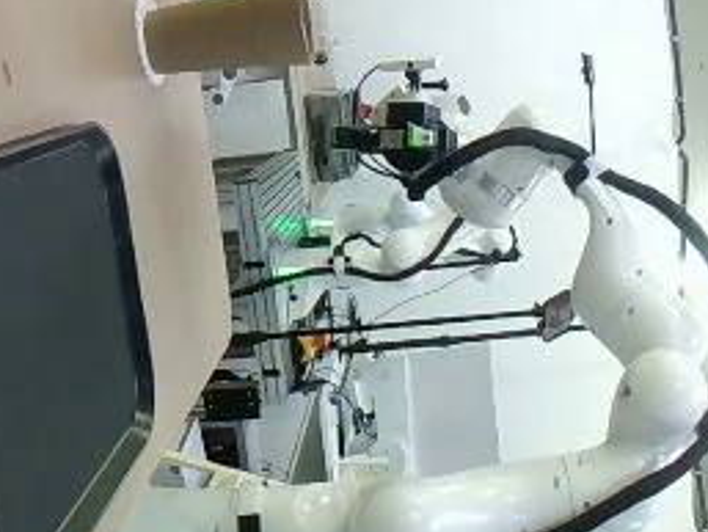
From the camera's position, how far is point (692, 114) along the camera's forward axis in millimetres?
4071

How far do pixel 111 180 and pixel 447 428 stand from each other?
2.12 metres

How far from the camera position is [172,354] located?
90.8 centimetres

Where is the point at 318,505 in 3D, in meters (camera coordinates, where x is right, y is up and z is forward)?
(-0.038, -0.267, 1.092)

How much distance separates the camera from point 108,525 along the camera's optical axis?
2.327ft

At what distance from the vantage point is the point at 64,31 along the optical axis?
678 mm

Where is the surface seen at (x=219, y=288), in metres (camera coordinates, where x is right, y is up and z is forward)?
(-0.154, -0.025, 1.132)

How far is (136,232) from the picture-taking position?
0.83 m

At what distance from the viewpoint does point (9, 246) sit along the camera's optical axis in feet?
1.86

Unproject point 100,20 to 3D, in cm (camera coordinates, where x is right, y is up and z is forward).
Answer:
(-19.7, 19.7, 75.7)

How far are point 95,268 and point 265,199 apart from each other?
218.1cm

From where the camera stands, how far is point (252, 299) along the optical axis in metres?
2.72

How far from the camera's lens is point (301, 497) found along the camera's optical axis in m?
1.10

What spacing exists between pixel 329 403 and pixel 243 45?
2.03 meters

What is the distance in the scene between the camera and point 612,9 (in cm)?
368.3
